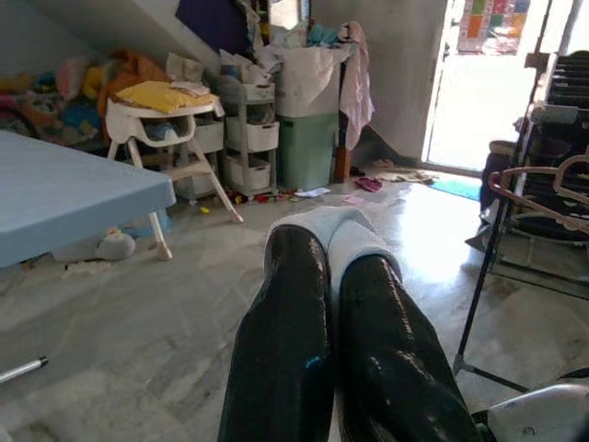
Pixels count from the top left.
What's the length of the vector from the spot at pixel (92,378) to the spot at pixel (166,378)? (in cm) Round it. 22cm
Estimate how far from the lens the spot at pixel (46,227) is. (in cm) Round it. 48cm
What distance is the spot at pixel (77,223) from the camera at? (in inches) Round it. 20in
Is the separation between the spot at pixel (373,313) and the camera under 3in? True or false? true
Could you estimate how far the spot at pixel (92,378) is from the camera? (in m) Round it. 1.10m
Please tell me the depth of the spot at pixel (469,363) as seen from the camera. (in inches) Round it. 48in
